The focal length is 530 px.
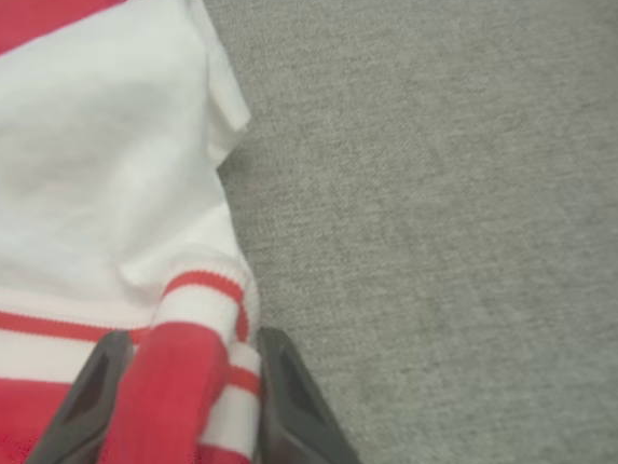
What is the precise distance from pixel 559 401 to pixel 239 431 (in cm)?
5.4

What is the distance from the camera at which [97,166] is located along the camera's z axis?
10.8 centimetres

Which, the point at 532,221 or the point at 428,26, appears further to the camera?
the point at 428,26

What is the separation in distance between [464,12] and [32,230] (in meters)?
0.144

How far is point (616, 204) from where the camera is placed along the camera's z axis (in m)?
0.127

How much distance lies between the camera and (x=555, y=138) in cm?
14.1

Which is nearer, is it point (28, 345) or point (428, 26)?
point (28, 345)

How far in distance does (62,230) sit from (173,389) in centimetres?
4.9

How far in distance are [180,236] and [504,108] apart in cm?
8.9

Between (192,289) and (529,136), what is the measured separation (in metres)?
0.091

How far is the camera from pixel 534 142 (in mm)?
140

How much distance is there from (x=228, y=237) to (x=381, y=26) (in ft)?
0.332

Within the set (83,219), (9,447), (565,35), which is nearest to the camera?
(9,447)

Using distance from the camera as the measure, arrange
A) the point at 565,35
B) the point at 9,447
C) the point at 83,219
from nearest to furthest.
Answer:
the point at 9,447 → the point at 83,219 → the point at 565,35

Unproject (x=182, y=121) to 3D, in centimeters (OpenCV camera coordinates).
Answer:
(-2.6, -2.3, 11.1)

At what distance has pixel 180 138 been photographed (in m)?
0.110

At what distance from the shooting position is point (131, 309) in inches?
4.02

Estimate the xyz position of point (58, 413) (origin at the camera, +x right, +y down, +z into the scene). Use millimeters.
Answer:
(-39, 28, 75)

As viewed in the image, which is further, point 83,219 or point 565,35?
point 565,35

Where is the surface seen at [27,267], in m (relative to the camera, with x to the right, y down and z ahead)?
(-0.058, 0.007, 0.100)

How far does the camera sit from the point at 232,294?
9.6 centimetres

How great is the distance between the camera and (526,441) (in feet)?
0.303

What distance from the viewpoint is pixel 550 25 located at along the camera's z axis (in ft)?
0.571
